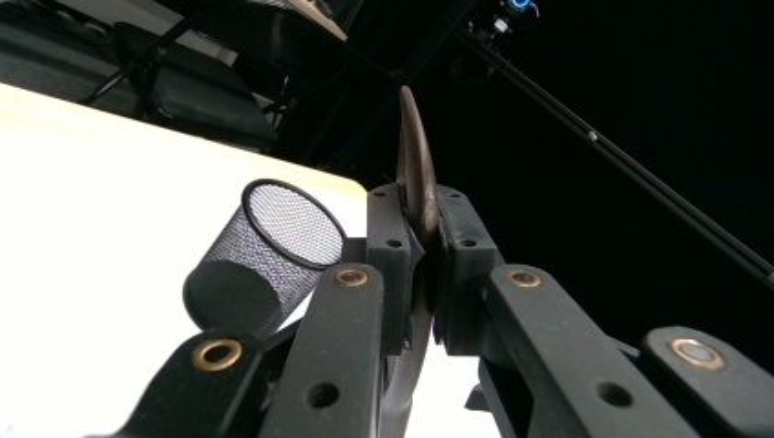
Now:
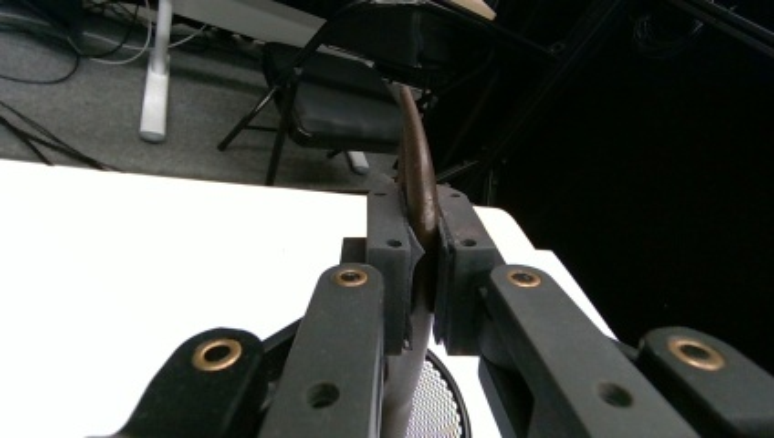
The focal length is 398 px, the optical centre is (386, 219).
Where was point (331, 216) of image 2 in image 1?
[217, 157]
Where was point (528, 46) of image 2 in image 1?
[373, 67]
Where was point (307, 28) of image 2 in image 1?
[160, 19]
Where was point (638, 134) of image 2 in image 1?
[455, 146]
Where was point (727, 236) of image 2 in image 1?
[512, 221]
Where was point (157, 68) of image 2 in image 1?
out of view
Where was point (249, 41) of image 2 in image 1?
[81, 22]
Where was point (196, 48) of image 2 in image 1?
[8, 17]
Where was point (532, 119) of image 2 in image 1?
[376, 131]
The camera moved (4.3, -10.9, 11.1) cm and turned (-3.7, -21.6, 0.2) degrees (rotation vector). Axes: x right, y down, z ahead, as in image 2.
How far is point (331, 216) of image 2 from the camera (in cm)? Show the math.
Match in image 1: (217, 157)
Lens distortion: small
Without the rotation = (217, 157) rotated by (3.7, 21.6, -0.2) degrees = (375, 136)
Parallax in y = 136 − 216 = -80 px
Pixels from centre = 136 − 219 = -83 px
Depth = (focal length × move down − pixels from centre × move ahead) ÷ parallax = (398 × (-10.9) − (-83) × 11.1) ÷ (-80) = (-4338.2 − (-921.3)) ÷ (-80) = -3416.9 ÷ (-80) = 42.7 cm
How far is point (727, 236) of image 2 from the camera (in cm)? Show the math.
Match in image 1: (512, 221)
Lens distortion: small
Without the rotation = (512, 221) rotated by (3.7, 21.6, -0.2) degrees = (711, 192)
Parallax in y = 192 − 236 = -44 px
Pixels from centre = 192 − 219 = -27 px
Depth = (focal length × move down − pixels from centre × move ahead) ÷ parallax = (398 × (-10.9) − (-27) × 11.1) ÷ (-44) = (-4338.2 − (-299.7)) ÷ (-44) = -4038.5 ÷ (-44) = 91.8 cm
